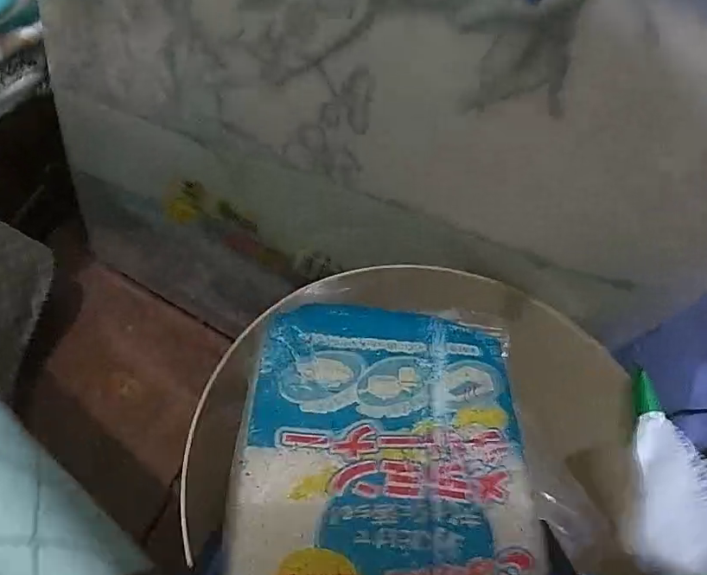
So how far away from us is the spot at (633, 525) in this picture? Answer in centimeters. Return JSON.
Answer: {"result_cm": 13.4}
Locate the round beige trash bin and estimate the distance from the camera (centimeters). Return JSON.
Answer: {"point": [225, 380], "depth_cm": 17.2}
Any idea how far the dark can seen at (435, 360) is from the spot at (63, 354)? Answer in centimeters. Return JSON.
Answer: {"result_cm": null}
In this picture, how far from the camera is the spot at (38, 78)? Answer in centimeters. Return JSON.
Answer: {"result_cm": 31.2}
